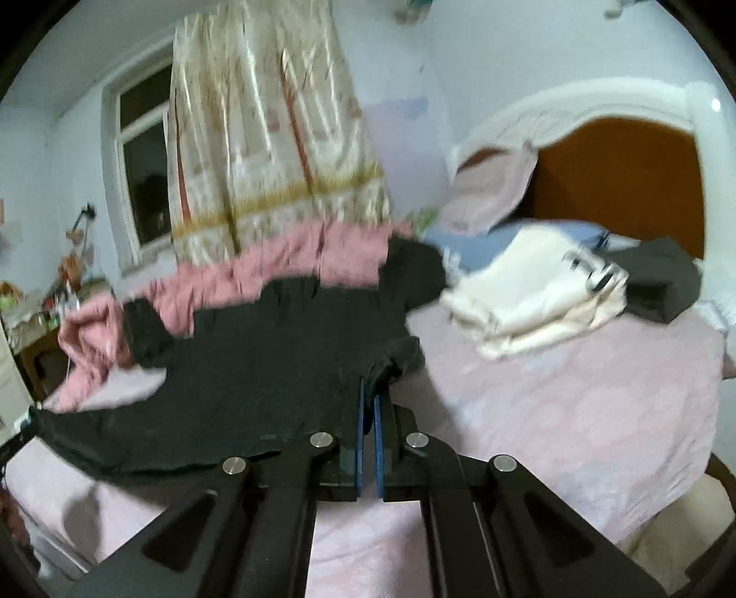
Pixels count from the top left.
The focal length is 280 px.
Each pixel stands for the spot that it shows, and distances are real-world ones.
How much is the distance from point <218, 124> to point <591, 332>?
around 180 centimetres
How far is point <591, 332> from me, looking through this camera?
around 32 centimetres
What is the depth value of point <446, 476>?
around 6 centimetres
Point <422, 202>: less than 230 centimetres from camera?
yes
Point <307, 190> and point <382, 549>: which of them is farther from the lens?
point <307, 190>
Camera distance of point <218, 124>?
around 117 centimetres
